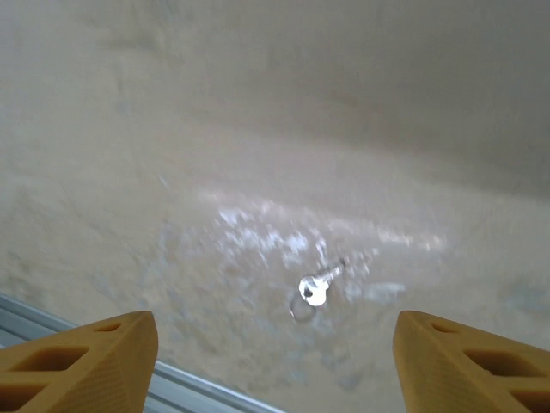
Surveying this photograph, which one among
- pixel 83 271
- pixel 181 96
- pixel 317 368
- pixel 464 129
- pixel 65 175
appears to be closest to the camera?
pixel 464 129

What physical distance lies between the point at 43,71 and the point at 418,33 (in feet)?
0.647

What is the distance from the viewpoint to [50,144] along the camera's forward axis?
0.211 metres

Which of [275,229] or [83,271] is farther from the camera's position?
[83,271]

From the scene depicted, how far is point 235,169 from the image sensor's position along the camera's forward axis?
0.550 feet

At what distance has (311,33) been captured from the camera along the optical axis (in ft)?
0.437

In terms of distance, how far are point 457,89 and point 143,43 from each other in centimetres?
14.0

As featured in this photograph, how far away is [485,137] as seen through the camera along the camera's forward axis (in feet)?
0.406

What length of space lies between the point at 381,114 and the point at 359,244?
2.32 inches

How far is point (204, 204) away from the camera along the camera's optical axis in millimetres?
182

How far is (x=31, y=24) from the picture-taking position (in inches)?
7.21

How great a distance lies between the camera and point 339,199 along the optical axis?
0.153m

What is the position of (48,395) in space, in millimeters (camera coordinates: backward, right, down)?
(-56, -38, 32)

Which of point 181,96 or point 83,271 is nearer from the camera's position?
point 181,96

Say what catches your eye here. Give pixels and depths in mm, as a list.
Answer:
- key (314, 288): 175 mm
- table (129, 172): 194 mm

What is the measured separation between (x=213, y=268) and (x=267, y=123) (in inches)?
3.59

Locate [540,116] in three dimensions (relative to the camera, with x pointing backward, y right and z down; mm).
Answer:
(-116, 92, -30)

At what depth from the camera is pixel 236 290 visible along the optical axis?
19.5cm
